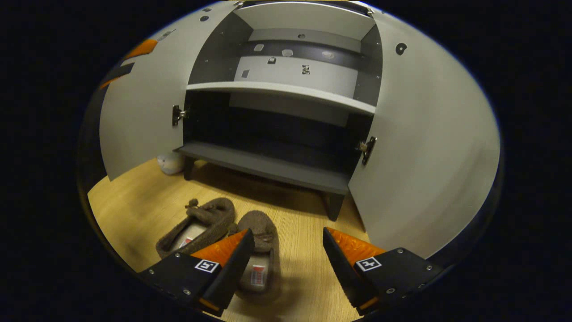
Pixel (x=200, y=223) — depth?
The depth is 22.3cm.
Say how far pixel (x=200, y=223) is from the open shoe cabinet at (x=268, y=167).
roughly 20.6cm
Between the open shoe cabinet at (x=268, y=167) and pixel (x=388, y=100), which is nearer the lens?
The nearer one is pixel (x=388, y=100).
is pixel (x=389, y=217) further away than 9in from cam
No.
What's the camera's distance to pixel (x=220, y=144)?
Somewhere near 40.4cm.
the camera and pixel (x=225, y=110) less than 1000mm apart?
Yes.
